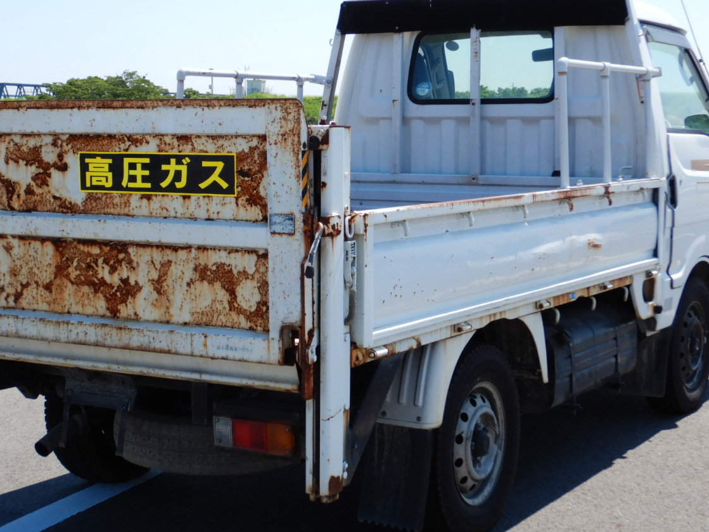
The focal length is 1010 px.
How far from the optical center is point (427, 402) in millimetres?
3974

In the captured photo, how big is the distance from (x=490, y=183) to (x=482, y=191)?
0.07m

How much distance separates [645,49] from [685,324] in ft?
5.76

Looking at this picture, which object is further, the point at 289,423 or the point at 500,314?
the point at 500,314

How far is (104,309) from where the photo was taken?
3734 mm

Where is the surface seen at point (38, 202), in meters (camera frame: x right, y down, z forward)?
(-1.21, -0.24, 3.83)

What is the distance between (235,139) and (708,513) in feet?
9.56

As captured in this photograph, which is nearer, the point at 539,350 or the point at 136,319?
the point at 136,319

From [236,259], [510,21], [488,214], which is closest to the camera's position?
[236,259]

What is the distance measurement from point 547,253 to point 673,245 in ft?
5.83

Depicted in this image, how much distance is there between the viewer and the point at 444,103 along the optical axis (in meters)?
6.65

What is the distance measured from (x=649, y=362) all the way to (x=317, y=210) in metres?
3.56

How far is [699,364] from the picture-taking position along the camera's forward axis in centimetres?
677

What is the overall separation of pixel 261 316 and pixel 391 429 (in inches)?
34.9

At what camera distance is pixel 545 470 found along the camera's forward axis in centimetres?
548

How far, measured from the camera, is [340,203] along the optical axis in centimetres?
340

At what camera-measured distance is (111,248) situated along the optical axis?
371cm

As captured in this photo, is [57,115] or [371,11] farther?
[371,11]

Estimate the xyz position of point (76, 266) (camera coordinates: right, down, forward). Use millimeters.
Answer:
(-1048, 3, 3770)

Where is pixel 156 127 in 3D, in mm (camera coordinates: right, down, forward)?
(-711, -497, 3600)

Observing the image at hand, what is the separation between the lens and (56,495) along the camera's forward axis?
4971mm

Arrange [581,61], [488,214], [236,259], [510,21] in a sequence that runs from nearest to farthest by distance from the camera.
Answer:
[236,259], [488,214], [581,61], [510,21]

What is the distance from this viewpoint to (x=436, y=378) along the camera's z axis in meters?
4.00
